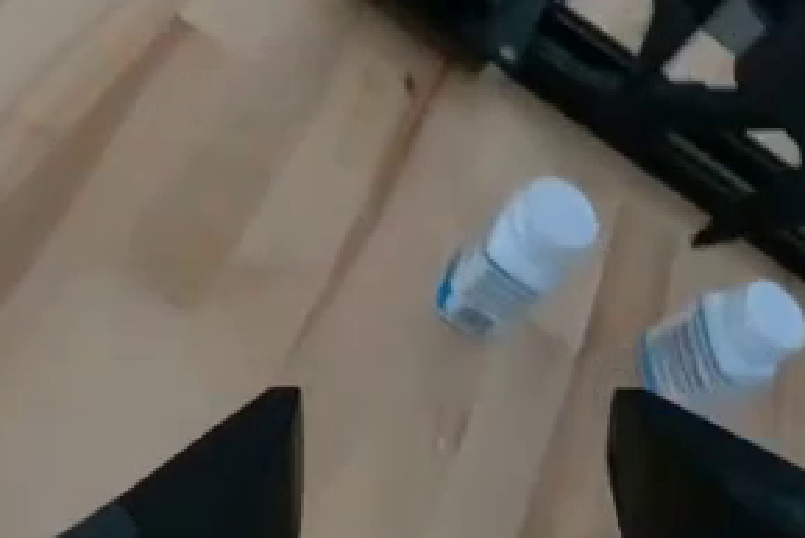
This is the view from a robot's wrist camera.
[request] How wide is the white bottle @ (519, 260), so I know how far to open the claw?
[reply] About 3.7 centimetres.
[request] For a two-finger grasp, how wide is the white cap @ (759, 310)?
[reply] About 4.4 centimetres.
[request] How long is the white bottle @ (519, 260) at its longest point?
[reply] About 9.3 centimetres.
